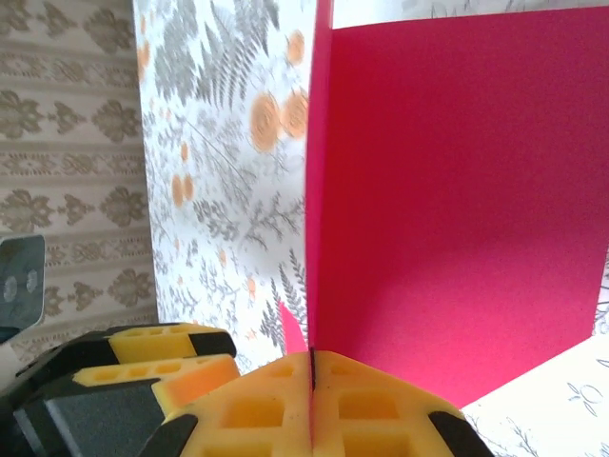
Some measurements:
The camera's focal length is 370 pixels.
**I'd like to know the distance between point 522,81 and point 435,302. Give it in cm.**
8.0

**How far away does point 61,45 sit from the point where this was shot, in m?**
0.559

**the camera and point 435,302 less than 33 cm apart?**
Yes.

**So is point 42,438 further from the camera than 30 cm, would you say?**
No.

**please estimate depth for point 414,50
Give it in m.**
0.124

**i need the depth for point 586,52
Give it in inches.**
4.1

